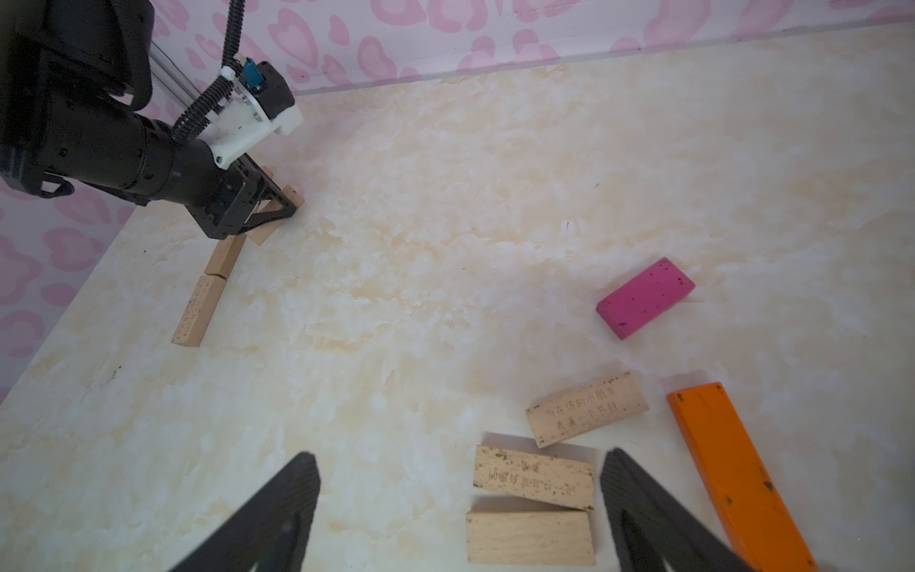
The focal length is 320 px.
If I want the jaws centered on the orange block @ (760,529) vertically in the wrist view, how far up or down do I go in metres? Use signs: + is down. +0.095
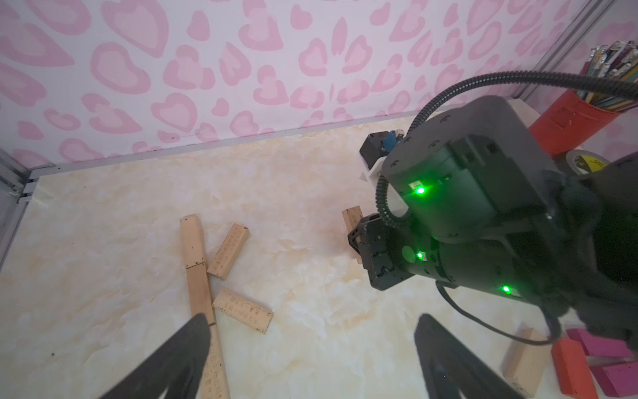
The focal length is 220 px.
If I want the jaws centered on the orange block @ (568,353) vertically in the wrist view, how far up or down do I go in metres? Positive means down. +0.201
